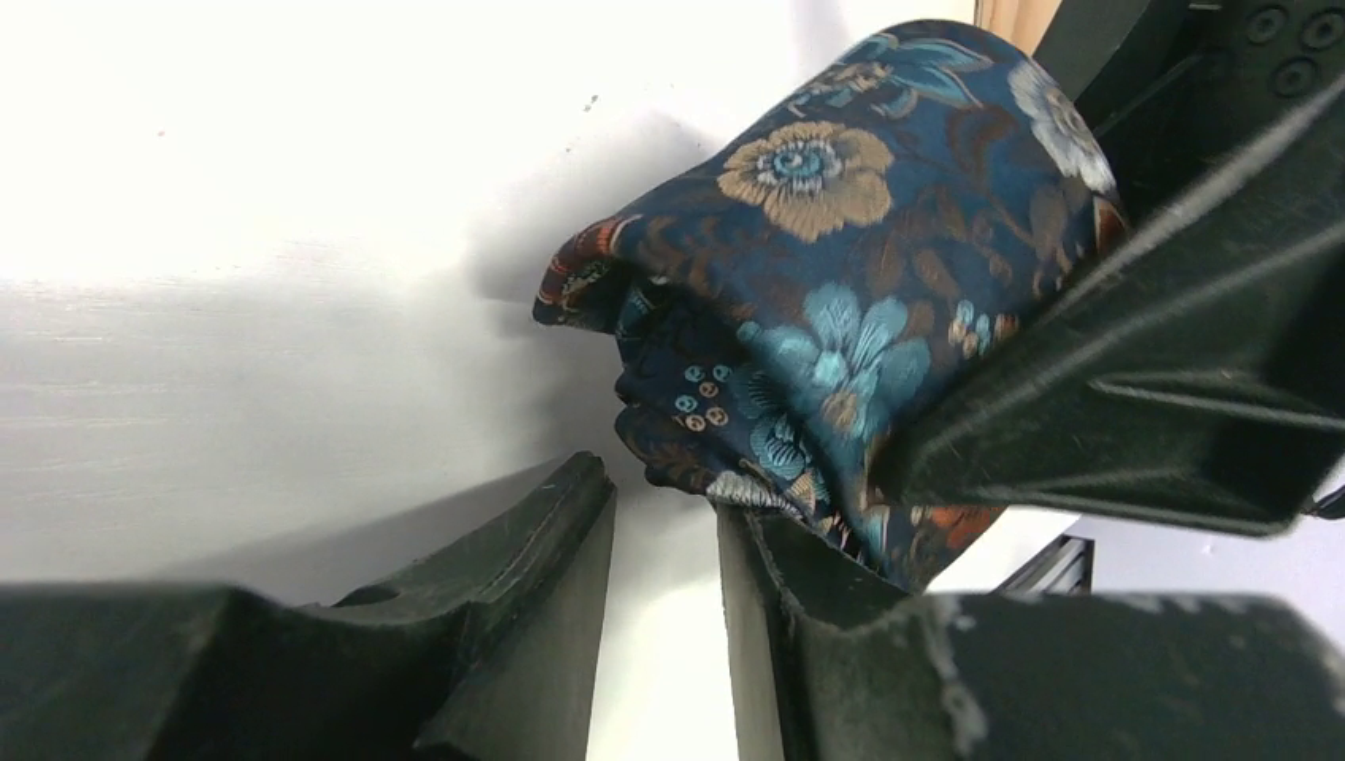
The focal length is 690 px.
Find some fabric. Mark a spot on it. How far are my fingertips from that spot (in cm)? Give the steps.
Where the fingertips would meet: at (660, 465), depth ≈ 14.9 cm
Fabric: at (819, 273), depth ≈ 9.7 cm
Ahead = object depth - fingertip depth = 9.7 - 14.9 = -5.2 cm
Right of the fingertips ≈ 2.4 cm
Down from the fingertips ≈ -3.3 cm
Total distance = sqrt(ahead^2 + right^2 + down^2) = sqrt((-5.2)^2 + 2.4^2 + (-3.3)^2) = 6.6 cm
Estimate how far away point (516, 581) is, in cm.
7.9
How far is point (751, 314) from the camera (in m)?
0.093
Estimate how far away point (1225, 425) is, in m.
0.128
